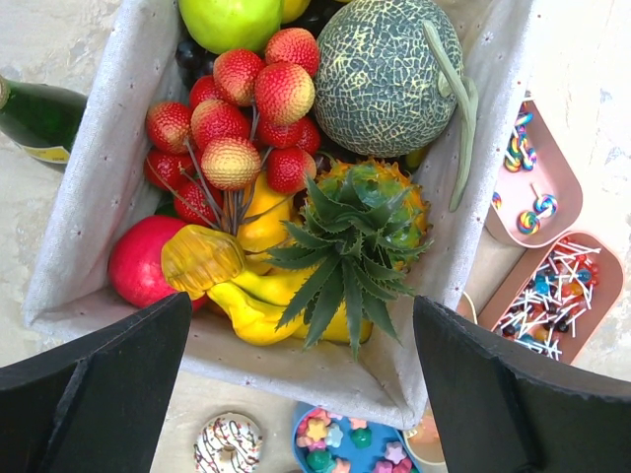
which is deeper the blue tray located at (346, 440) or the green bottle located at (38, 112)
The blue tray.
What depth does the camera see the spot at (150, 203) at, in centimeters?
~32.7 centimeters.
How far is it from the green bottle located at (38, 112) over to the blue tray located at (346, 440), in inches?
~16.1 inches.
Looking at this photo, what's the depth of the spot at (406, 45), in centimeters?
~24.3 centimeters.
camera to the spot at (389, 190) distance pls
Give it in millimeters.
~263 millimeters.
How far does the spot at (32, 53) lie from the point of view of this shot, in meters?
~0.377 meters.
